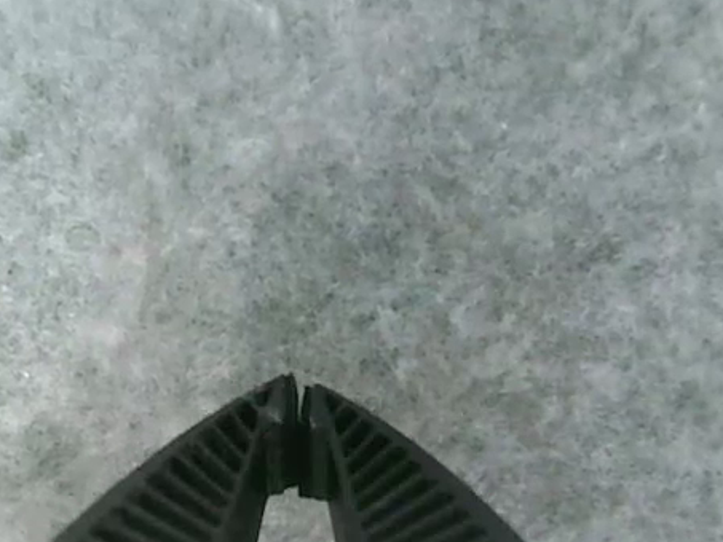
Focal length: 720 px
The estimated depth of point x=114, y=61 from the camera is 13.1 cm.
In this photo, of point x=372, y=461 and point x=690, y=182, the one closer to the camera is point x=372, y=461.
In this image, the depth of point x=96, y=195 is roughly 13.2 cm.
